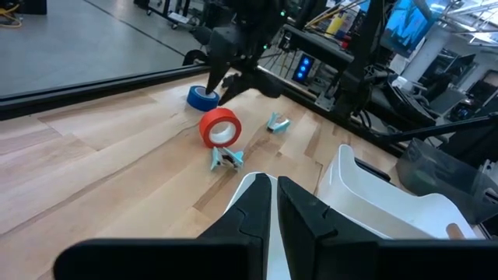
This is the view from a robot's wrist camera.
Distance of the light-blue stapler remover at (226, 159) from the gripper fingertips?
A) 16.1 inches
B) 4.4 inches
C) 6.8 inches
D) 10.5 inches
D)
